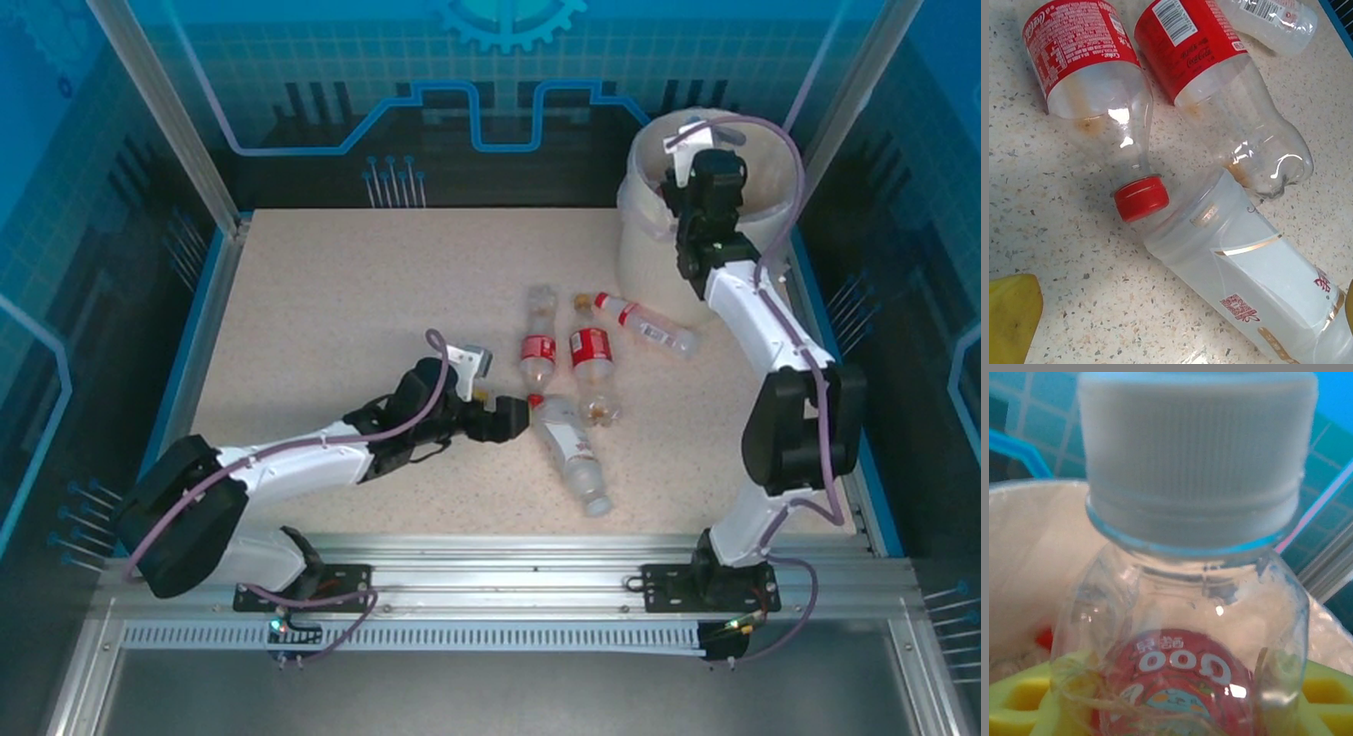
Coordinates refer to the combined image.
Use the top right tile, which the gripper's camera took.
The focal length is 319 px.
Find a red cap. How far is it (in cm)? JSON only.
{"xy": [1141, 199], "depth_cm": 17.1}
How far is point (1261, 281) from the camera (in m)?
0.175
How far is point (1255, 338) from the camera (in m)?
0.194
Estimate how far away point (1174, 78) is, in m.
0.235
